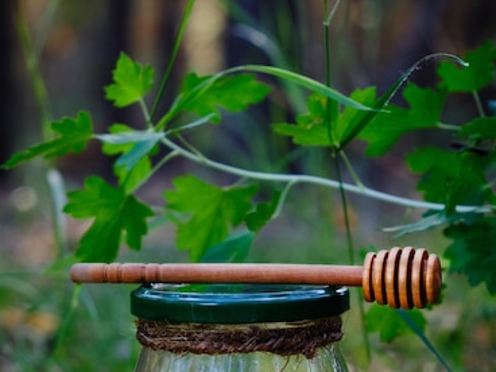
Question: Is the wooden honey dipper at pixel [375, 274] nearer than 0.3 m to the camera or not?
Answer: No.

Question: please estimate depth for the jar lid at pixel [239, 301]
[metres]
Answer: 0.577

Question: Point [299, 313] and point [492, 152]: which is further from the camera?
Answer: point [492, 152]

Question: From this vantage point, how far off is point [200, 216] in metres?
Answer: 0.710

